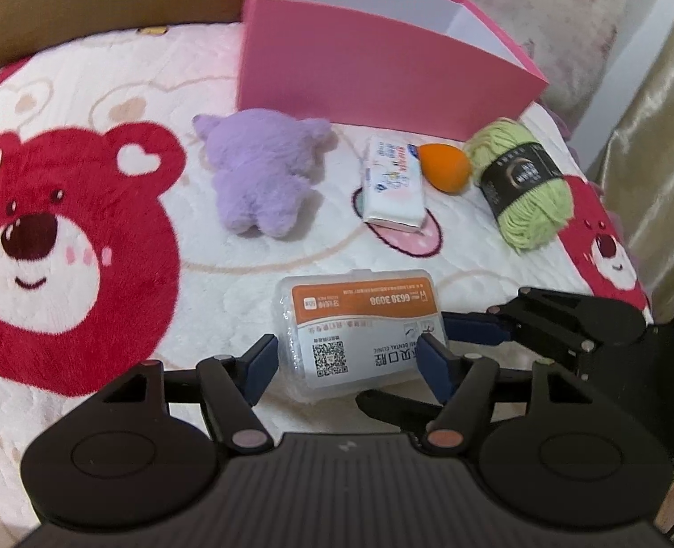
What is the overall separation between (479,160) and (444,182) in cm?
5.0

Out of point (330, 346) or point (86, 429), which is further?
point (330, 346)

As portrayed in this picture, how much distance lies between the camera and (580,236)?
316 millimetres

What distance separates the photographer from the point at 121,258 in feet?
0.572

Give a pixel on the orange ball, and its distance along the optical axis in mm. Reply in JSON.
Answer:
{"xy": [445, 170], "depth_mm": 259}

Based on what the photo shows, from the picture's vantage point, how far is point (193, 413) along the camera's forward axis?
0.488 ft

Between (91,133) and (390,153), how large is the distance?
25.0 centimetres

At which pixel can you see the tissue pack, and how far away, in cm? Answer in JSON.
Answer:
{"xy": [394, 185], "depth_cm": 23.8}

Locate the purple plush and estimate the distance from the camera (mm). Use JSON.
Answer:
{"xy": [262, 185], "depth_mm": 194}

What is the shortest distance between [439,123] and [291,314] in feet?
0.841

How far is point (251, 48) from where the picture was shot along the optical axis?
18.6 centimetres

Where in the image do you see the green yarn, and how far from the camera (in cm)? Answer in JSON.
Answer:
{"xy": [521, 181], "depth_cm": 24.2}

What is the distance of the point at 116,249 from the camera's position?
17.5 cm

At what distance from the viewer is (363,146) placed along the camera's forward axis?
27.5 cm

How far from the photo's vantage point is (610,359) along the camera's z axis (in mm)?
127

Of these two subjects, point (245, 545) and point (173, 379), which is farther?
point (173, 379)

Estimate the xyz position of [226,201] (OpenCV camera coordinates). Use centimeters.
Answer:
(-6.6, -4.3, 19.0)

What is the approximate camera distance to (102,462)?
0.046 m

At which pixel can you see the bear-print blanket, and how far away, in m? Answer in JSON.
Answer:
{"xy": [132, 239], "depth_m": 0.182}

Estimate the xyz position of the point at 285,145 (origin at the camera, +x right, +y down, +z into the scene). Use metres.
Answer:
(-0.035, -0.085, 0.209)

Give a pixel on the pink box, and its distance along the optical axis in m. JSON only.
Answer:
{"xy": [378, 73], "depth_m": 0.228}

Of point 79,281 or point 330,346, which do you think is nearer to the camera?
point 330,346

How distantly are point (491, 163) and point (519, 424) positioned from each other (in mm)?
260
